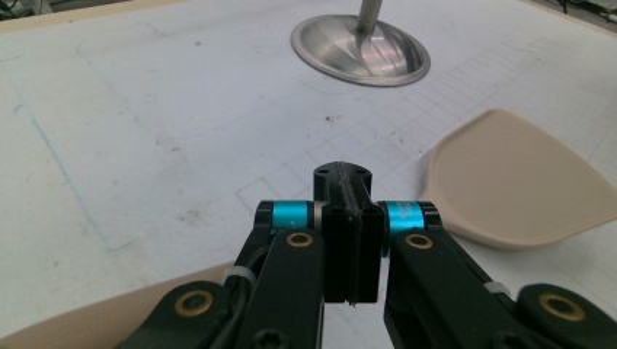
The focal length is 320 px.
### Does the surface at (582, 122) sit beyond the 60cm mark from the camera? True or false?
False.

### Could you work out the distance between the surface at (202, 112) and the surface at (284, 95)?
6.8cm.

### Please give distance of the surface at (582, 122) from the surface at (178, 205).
35.6cm.

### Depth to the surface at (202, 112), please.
23.8cm.

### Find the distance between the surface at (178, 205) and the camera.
18.2cm.

